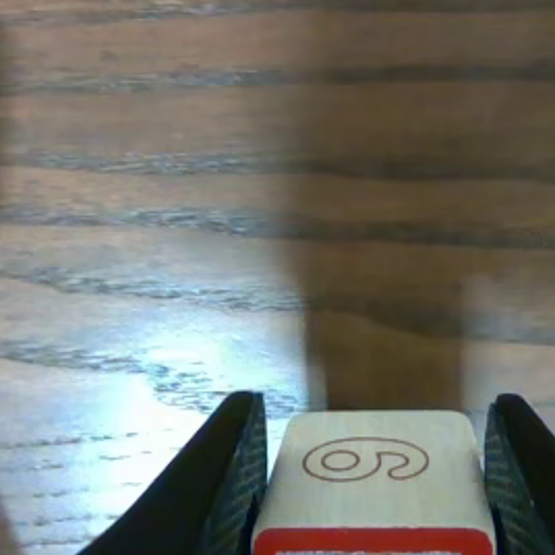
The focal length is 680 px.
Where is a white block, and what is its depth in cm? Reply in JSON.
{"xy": [375, 489], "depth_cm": 8.2}
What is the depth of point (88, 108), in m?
0.118
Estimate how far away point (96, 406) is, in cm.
12.5
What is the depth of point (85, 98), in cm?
11.8
